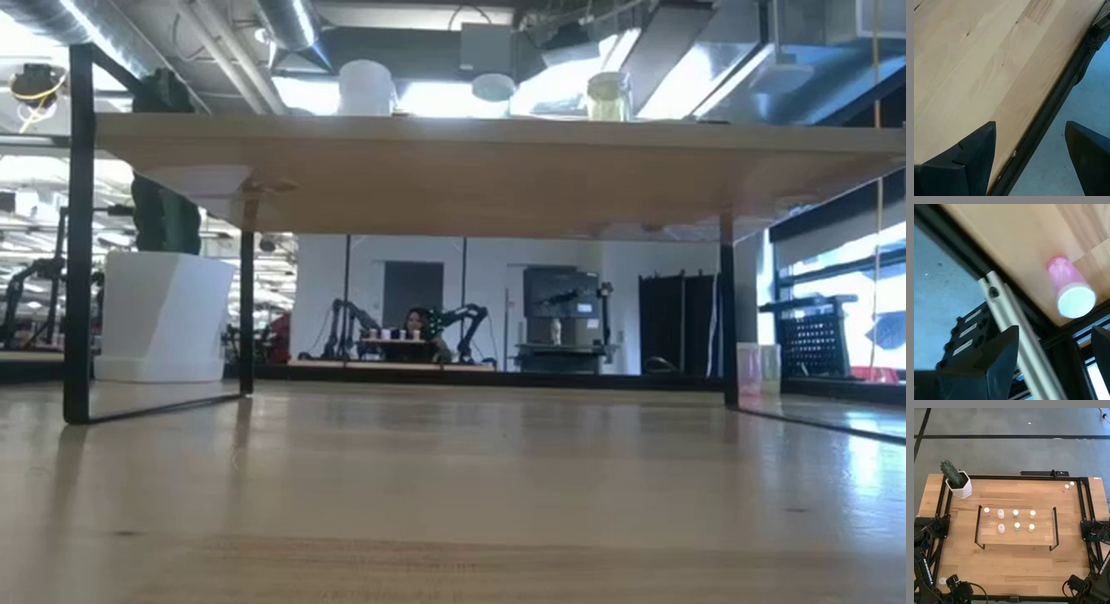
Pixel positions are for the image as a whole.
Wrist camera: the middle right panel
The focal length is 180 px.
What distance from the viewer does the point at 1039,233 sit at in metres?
0.151

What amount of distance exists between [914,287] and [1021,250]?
44.66 inches

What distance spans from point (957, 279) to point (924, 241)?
25.1cm

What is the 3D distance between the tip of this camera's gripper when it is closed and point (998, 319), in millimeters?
70

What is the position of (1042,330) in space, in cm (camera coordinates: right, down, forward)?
(3.7, 3.3, 20.6)

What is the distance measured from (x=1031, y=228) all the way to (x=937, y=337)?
1388 mm

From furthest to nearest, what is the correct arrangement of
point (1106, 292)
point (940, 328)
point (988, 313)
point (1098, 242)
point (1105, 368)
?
1. point (940, 328)
2. point (988, 313)
3. point (1106, 292)
4. point (1098, 242)
5. point (1105, 368)

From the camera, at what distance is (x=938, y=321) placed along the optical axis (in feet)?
4.242

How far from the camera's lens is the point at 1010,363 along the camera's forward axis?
0.275 ft

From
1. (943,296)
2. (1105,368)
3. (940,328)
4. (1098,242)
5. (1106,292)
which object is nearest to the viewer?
(1105,368)

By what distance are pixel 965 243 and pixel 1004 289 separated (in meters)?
0.052

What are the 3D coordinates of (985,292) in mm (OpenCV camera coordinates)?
(-24, -9, 173)

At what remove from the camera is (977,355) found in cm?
6.9

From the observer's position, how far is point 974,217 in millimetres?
148

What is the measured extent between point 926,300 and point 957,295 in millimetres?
195

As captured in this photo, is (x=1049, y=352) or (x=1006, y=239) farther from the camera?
(x=1049, y=352)

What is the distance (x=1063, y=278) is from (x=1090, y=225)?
5.9 cm

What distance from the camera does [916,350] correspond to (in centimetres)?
146.2

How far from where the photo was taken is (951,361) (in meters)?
0.314

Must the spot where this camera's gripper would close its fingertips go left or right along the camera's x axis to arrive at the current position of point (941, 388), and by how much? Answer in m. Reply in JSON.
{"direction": "left", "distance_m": 0.042}

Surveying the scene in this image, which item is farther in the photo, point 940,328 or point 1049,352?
point 940,328

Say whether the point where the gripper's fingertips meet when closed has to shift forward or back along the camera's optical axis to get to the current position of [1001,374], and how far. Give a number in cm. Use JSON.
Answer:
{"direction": "back", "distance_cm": 3.3}

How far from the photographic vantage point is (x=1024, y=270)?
17.2 centimetres

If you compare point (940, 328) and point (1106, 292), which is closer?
point (1106, 292)

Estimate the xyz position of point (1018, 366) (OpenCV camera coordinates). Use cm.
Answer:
(0.6, 5.4, 14.9)

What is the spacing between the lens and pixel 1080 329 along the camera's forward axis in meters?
0.189

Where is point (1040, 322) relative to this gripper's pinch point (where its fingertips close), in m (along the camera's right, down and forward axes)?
(0.005, 0.006, 0.096)
